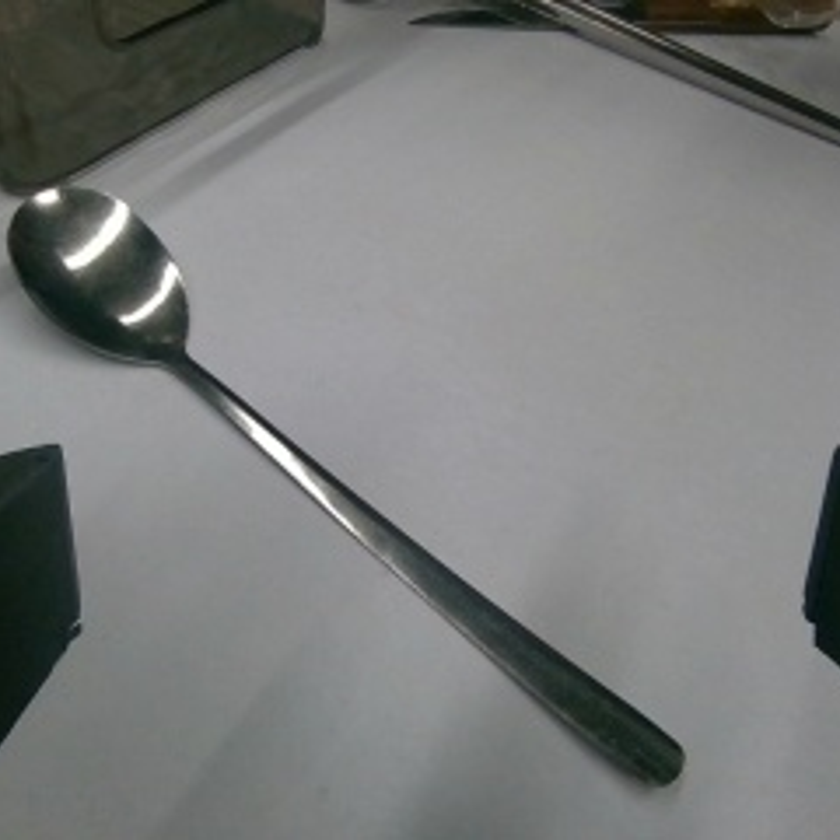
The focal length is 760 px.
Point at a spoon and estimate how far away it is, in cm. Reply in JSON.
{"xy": [330, 488], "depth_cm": 16.4}
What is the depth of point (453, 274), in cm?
21.6
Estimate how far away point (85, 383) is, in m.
0.17
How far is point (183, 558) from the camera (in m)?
0.15
